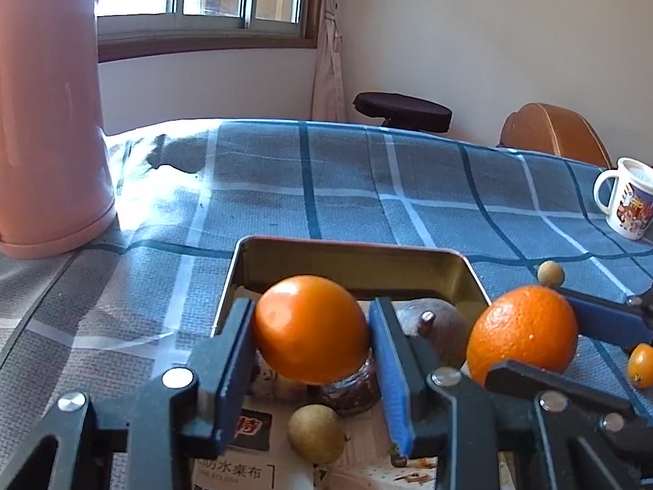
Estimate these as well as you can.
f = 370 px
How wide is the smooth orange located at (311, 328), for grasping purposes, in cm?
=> 3.3 centimeters
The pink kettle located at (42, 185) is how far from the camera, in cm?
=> 23.7 centimeters
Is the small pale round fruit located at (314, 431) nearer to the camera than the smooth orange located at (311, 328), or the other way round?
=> The smooth orange
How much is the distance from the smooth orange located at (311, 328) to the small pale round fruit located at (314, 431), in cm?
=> 7.5 centimeters
